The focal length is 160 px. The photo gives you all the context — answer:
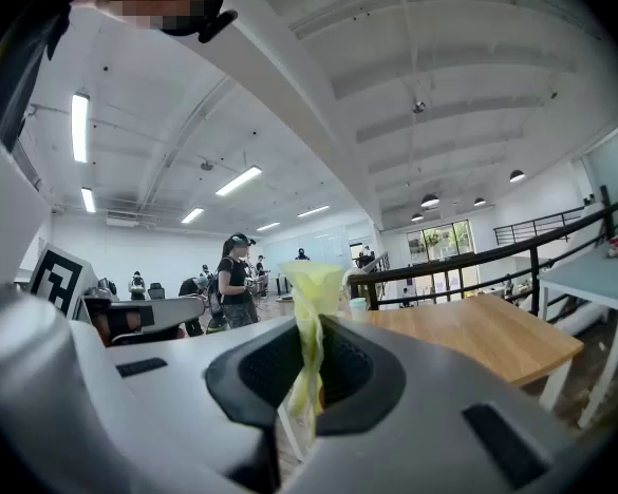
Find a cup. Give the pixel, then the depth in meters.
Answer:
(360, 308), 0.813 meters

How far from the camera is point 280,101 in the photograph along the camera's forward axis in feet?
2.515

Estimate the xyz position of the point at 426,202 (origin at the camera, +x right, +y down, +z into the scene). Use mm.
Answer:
(3078, -1147, 3512)

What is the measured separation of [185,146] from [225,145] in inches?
31.15

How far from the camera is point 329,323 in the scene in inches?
3.59

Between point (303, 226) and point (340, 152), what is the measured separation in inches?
198.79

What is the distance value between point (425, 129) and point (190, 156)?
527.5 centimetres

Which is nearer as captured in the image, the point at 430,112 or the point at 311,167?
the point at 430,112

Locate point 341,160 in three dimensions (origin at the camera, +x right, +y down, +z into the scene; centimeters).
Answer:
(36.2, -94.9, 159.5)

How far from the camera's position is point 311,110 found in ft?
2.935

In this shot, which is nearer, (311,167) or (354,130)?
(354,130)

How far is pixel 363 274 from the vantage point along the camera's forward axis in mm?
1244

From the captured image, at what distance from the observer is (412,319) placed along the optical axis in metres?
0.797

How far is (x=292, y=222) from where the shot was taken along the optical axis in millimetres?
6557

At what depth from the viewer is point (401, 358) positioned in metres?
0.054

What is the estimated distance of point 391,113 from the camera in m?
2.309

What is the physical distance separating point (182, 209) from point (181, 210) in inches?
2.50

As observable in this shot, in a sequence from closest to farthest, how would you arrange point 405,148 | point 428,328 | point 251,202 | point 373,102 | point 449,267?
point 428,328, point 449,267, point 373,102, point 405,148, point 251,202
